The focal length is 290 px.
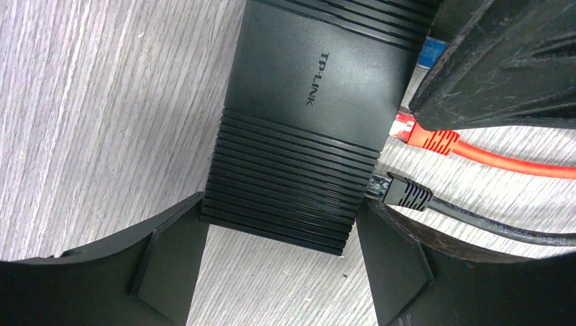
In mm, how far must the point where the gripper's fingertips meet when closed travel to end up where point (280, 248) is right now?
31

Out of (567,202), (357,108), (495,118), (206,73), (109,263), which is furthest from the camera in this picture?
(567,202)

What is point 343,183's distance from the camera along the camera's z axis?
120mm

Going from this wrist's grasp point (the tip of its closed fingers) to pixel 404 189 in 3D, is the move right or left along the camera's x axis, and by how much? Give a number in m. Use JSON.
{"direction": "right", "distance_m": 0.058}

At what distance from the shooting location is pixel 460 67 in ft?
0.26

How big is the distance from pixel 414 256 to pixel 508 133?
101mm

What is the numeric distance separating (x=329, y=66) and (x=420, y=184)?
0.255 feet

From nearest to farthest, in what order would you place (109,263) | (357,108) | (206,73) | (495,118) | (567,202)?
(109,263) → (495,118) → (357,108) → (206,73) → (567,202)

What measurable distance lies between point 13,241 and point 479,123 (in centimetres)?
23.0

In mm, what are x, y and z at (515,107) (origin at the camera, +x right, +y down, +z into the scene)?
(67, -16, 85)

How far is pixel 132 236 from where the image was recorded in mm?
88

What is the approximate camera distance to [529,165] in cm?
13.6

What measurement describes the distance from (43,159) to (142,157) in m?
0.05

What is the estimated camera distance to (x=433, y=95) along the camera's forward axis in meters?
0.09

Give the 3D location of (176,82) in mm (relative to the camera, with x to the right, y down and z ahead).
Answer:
(-51, -37, 134)

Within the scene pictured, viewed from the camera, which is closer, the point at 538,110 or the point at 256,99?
the point at 538,110

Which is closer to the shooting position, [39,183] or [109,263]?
[109,263]

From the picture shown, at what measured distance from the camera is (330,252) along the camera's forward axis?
0.424 feet

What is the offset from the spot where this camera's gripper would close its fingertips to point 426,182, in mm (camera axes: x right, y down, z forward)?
(74, -9, 0)

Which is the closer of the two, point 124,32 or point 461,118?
point 461,118

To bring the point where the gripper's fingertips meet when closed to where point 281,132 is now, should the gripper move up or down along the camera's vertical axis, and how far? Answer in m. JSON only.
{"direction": "up", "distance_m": 0.031}

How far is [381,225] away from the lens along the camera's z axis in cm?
11.0

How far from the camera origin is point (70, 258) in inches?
2.54

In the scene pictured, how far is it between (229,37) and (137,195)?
92 mm

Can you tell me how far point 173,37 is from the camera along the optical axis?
0.13m

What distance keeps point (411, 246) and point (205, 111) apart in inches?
4.10

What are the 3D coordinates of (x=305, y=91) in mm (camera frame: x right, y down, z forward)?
(7, -27, 110)
